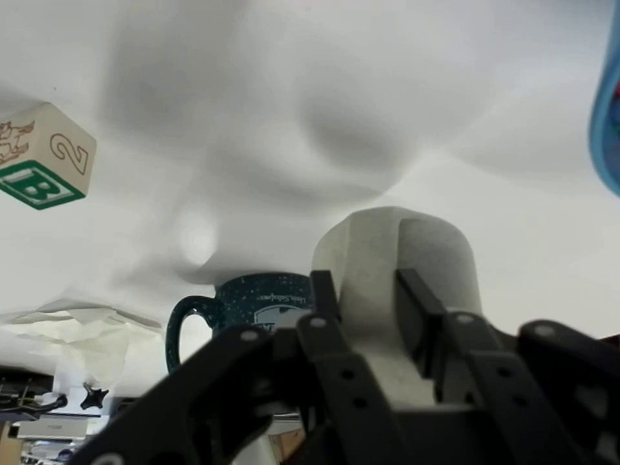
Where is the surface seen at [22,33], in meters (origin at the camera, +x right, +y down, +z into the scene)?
(-0.103, -0.071, 0.165)

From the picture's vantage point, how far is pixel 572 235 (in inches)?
13.46

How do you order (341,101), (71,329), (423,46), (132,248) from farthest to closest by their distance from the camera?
(71,329) > (132,248) > (341,101) > (423,46)

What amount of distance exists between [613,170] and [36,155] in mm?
208

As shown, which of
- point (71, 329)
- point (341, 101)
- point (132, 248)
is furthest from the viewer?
point (71, 329)

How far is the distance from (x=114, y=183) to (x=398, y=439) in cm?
21.5

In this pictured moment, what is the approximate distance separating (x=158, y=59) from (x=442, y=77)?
0.11m

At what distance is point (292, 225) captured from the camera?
29.8 cm

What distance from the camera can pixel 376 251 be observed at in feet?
0.57

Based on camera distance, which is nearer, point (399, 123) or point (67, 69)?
point (67, 69)

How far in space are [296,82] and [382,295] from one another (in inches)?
3.69

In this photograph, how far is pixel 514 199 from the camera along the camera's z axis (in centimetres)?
29.1

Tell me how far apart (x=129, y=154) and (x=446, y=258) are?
15.4 centimetres

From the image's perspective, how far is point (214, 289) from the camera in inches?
15.20

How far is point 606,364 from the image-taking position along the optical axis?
11.0cm

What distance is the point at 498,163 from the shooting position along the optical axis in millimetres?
255

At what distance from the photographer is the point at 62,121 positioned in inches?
7.85

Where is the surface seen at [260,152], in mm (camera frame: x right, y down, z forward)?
(-24, -39, 232)

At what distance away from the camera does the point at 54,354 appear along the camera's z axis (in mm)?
522

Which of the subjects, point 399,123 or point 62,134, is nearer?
point 62,134

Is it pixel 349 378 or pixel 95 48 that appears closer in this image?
pixel 349 378

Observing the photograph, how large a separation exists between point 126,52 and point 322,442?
0.512ft

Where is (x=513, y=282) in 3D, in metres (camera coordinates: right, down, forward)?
(0.173, 0.043, 0.417)
